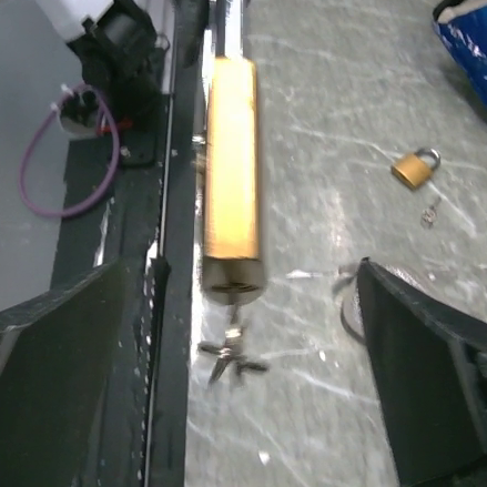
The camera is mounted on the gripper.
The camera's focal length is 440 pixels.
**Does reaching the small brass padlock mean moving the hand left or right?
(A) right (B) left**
A

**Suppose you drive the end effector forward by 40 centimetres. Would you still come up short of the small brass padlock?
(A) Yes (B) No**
B

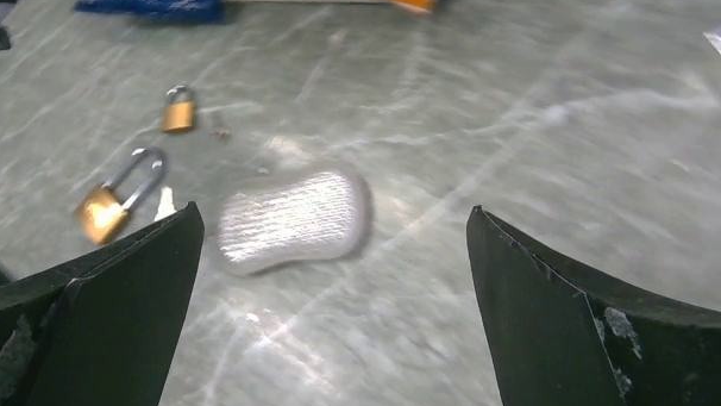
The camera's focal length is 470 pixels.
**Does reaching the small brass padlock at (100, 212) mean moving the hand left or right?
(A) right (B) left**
B

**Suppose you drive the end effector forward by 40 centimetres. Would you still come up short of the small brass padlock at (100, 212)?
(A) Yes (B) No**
B

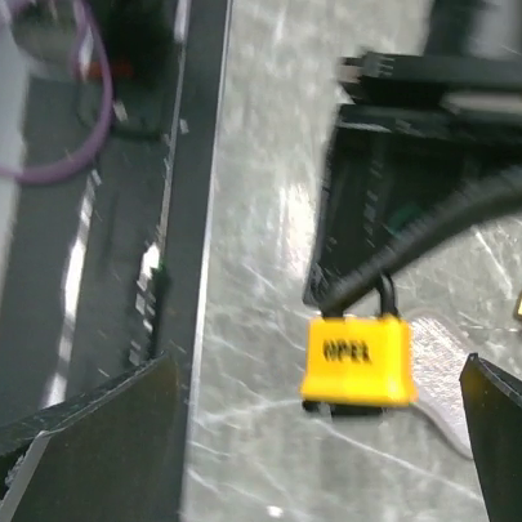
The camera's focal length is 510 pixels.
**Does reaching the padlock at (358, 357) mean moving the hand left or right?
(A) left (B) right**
B

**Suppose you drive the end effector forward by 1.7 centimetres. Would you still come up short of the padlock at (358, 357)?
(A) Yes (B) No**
A

